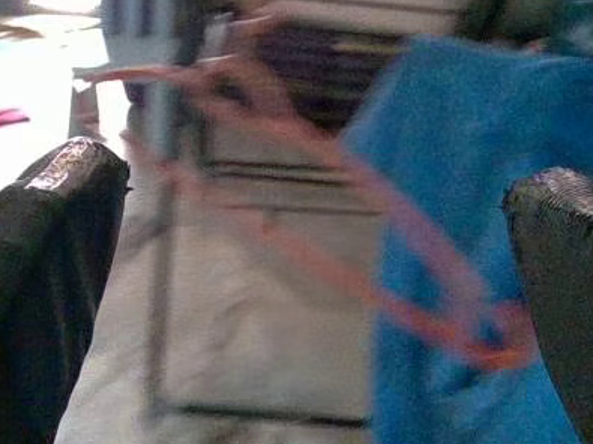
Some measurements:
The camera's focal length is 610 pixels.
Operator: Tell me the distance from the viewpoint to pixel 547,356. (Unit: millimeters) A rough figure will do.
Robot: About 95mm.
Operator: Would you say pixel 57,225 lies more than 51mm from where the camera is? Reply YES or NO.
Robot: YES
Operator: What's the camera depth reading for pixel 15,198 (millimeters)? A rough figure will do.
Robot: It's 74mm away.
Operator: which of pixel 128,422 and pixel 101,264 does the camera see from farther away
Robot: My answer is pixel 128,422.
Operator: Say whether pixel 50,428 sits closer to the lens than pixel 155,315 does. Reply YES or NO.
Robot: YES
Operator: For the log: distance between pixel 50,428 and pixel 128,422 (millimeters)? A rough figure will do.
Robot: Somewhere around 1005mm.
